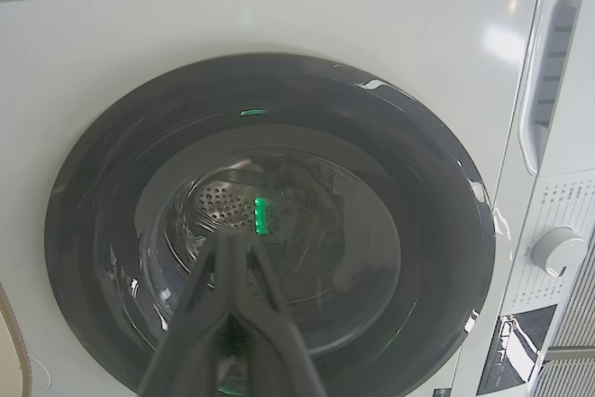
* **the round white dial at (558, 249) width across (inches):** 2.1
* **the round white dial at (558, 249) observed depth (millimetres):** 491
